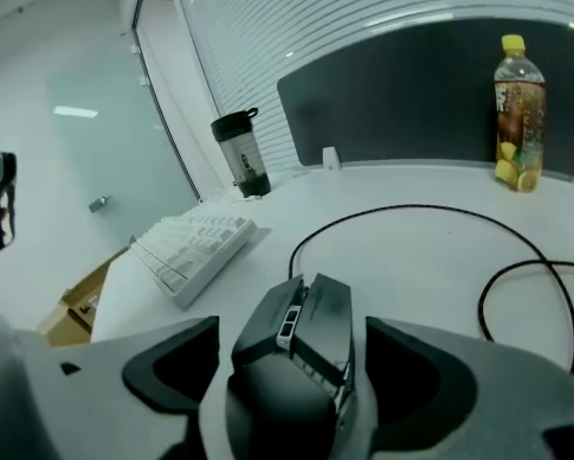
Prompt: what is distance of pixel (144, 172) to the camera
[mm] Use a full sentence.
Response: Seen from the camera, pixel (144, 172) lies at a depth of 1233mm.

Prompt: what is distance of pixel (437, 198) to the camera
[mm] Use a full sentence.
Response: Seen from the camera, pixel (437, 198) lies at a depth of 194mm.

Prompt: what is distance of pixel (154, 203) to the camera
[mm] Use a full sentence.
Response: Seen from the camera, pixel (154, 203) lies at a depth of 1337mm.

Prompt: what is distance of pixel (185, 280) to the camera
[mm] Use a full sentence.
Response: Seen from the camera, pixel (185, 280) lies at a depth of 169mm.

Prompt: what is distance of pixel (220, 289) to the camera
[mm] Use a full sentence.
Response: Seen from the camera, pixel (220, 289) lies at a depth of 178mm.

